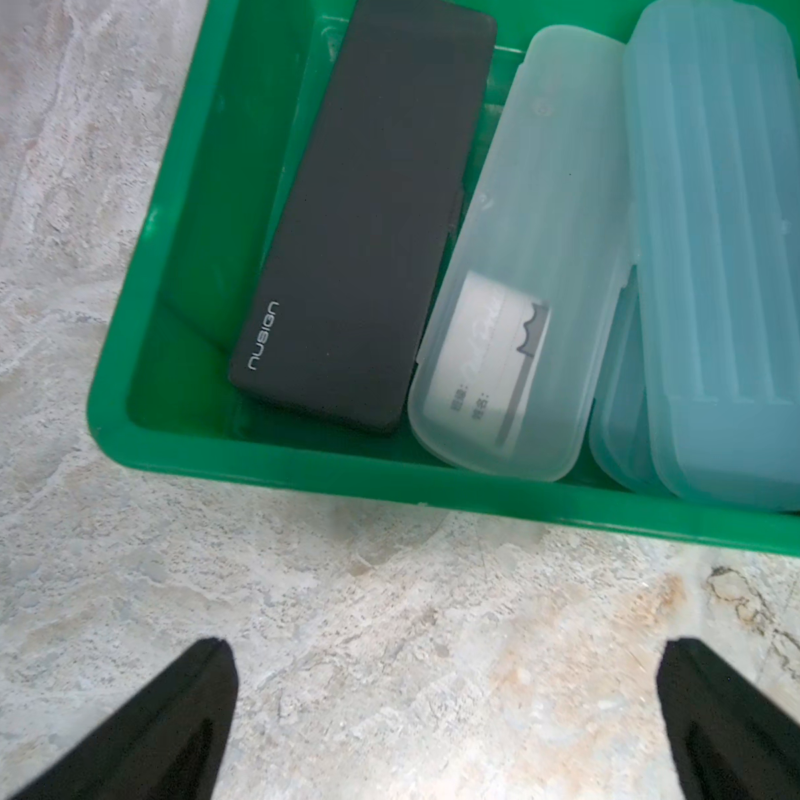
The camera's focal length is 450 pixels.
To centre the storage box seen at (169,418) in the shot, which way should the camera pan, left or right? Left.
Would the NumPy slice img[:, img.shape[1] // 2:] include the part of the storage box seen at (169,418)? No.
